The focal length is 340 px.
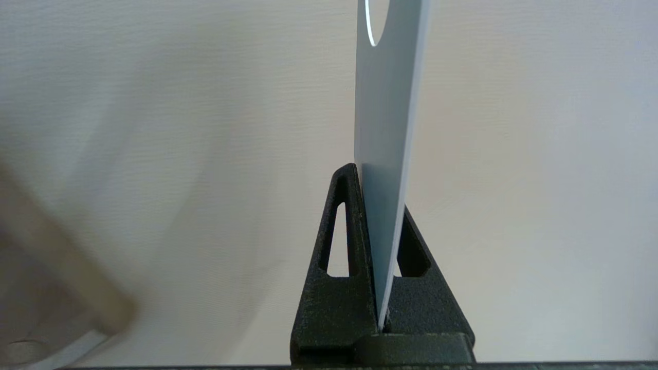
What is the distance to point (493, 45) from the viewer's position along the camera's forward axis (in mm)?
240

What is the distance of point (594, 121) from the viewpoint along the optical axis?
0.32 meters

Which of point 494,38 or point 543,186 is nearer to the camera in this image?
point 494,38

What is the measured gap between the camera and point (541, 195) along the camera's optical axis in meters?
0.32

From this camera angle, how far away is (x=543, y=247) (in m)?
0.33

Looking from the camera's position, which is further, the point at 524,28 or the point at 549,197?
the point at 549,197

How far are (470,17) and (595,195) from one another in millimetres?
224

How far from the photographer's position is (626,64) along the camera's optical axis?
310 millimetres

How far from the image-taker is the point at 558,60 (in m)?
0.28

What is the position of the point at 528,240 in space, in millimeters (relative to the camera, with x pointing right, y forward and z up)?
(196, 325, -51)

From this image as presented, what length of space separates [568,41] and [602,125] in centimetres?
10.5

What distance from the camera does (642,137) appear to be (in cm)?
35.5

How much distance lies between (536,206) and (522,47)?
0.507ft

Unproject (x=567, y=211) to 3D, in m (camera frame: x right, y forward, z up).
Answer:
(0.236, 0.326, -0.022)

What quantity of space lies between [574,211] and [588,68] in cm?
13.4

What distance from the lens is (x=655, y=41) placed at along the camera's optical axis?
0.32 metres
